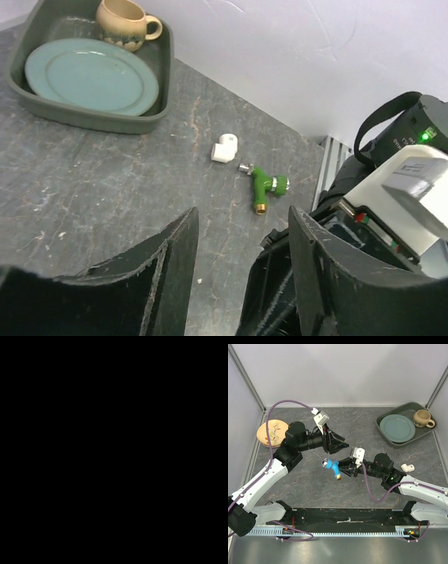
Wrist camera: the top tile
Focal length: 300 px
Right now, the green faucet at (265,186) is 433 millimetres from the gripper tips.
